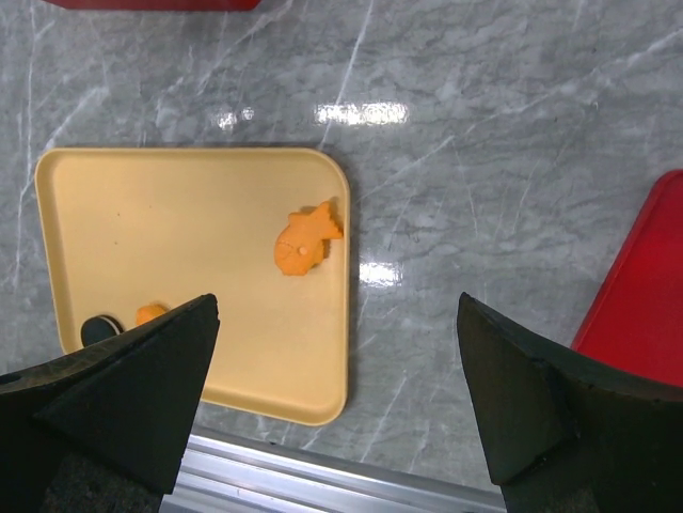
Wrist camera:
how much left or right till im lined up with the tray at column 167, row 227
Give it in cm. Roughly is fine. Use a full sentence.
With respect to the gripper tips, the lateral displacement of the tray at column 167, row 227 is 15 cm to the left.
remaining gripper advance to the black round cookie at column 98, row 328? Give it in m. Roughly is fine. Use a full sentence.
The gripper's remaining advance to be level with the black round cookie at column 98, row 328 is 0.12 m.
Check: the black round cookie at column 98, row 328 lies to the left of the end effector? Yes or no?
yes
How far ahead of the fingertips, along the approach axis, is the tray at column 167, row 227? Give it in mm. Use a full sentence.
To be level with the tray at column 167, row 227, the gripper must still advance 167 mm.
